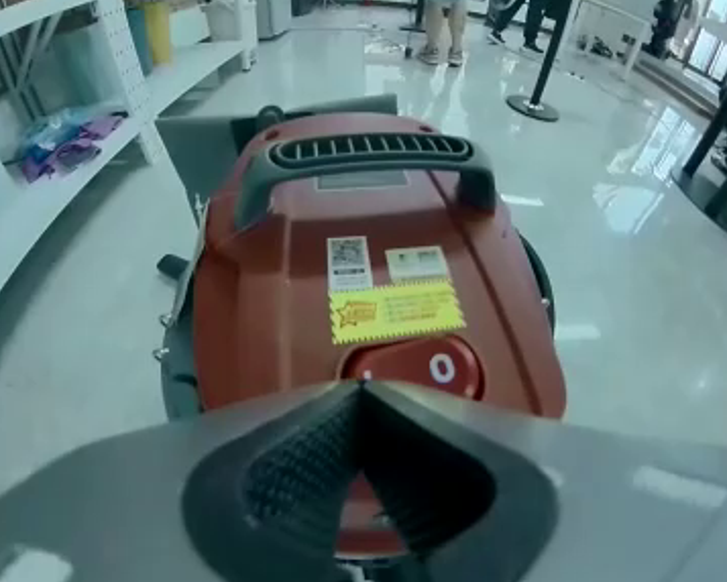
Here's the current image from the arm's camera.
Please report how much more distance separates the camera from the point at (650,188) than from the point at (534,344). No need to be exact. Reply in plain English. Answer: 841 mm farther.
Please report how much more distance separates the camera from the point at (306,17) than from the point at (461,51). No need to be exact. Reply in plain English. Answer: 981 mm farther.
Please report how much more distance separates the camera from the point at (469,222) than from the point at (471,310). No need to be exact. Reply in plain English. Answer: 21 mm farther.
